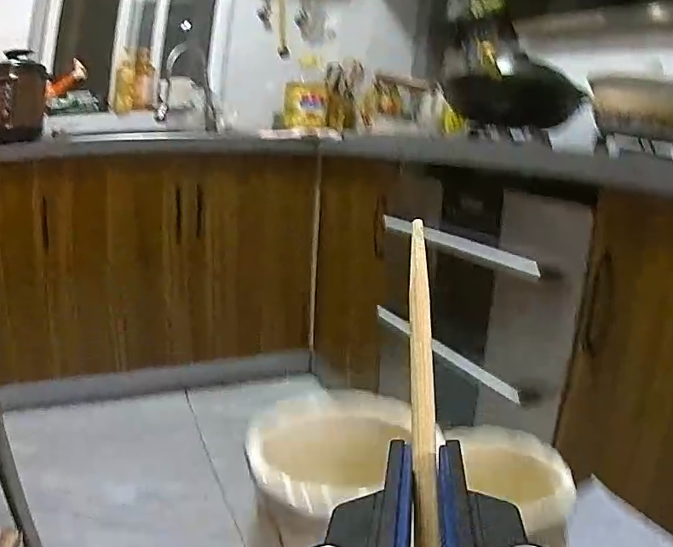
Input: I need to know which of the surface at 287,420 and the surface at 210,76 is farther from the camera. Answer in a sentence.
Output: I'd go with the surface at 210,76.
Input: Is the camera more than 3 m away from the surface at 237,511?
Output: No
Input: Let me know the depth of the surface at 127,224. Round it. Answer in a sentence.
Output: That's 1.4 m.
Input: Distance from camera: which is greater, the surface at 533,87 or the surface at 341,145? Answer in a sentence.
Output: I'd go with the surface at 341,145.
Input: depth from camera for the surface at 394,346
Round it. Tell me briefly.
Output: Roughly 1.2 m.
Input: how far is it the surface at 127,224 to the surface at 210,76
Round it. Tell me briefly.
Output: Best guess: 0.9 m.
